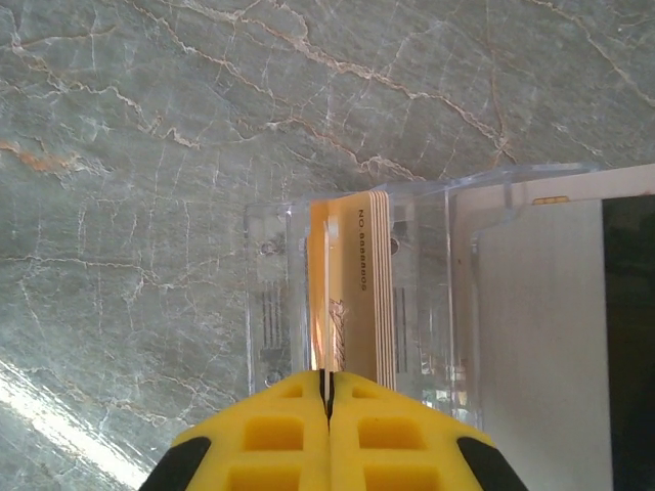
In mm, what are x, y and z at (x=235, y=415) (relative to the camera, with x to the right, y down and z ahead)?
(-17, 30, 69)

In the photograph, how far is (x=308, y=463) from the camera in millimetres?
56

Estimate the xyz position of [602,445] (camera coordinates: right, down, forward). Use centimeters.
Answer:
(6.1, 4.6, 9.0)

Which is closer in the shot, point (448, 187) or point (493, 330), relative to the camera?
point (493, 330)

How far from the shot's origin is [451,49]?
0.195 metres

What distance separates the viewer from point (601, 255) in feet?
0.296

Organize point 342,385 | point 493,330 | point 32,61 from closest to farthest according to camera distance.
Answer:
1. point 342,385
2. point 493,330
3. point 32,61

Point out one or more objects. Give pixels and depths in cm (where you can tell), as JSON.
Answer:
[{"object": "orange card", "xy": [330, 297], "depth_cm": 13.9}, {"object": "clear stand", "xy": [277, 297]}]

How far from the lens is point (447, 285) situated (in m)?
0.196

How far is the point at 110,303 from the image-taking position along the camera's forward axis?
0.186 m

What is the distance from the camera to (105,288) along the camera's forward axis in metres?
0.186

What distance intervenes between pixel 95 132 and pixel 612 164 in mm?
252

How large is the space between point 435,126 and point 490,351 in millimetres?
120

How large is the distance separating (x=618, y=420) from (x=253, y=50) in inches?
7.63

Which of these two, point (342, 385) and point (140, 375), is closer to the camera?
point (342, 385)

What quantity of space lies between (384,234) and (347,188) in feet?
0.256

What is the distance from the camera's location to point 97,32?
0.608 ft

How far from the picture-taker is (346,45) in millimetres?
192
